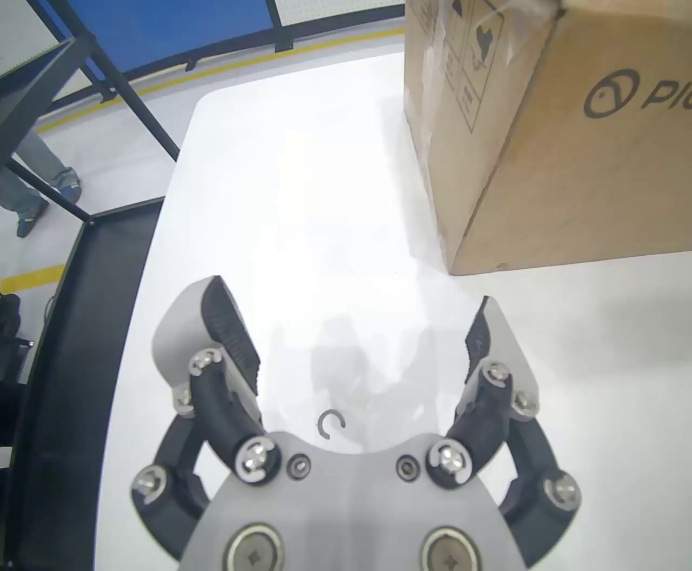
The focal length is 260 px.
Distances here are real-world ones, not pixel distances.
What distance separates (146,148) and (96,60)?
1284 millimetres

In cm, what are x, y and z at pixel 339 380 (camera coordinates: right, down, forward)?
(-0.9, 6.9, 18.6)

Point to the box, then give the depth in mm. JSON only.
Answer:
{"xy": [541, 134], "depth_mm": 96}

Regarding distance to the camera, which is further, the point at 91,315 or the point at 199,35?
the point at 199,35

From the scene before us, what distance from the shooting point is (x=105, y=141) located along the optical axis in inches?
56.32

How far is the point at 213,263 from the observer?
24.3cm

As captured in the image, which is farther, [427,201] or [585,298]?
[427,201]

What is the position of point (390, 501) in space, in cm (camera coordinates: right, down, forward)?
(0.8, 4.6, 5.3)

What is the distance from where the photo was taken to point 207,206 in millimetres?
276

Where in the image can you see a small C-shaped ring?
(330, 422)

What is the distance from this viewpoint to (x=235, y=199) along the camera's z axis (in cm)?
27.6

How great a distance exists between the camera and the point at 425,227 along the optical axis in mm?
230

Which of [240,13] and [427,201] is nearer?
[427,201]

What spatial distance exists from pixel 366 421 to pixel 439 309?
0.097m

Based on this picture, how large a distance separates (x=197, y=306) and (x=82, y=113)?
2.729 metres

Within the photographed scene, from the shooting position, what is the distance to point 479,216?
0.141 meters

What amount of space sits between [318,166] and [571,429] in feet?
1.026

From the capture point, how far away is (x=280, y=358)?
19.7 cm

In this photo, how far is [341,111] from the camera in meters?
0.319
